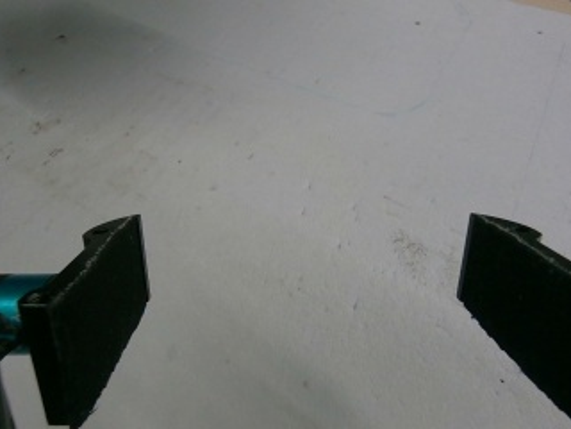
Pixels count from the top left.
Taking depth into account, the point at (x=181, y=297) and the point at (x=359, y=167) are 12.8 centimeters apart.
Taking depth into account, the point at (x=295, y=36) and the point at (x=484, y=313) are 28.1 centimeters apart.
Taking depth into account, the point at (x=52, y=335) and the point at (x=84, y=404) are 1.7 centimeters apart.
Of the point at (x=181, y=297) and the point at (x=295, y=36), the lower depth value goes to the point at (x=181, y=297).
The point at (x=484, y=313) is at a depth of 9.5 centimeters.
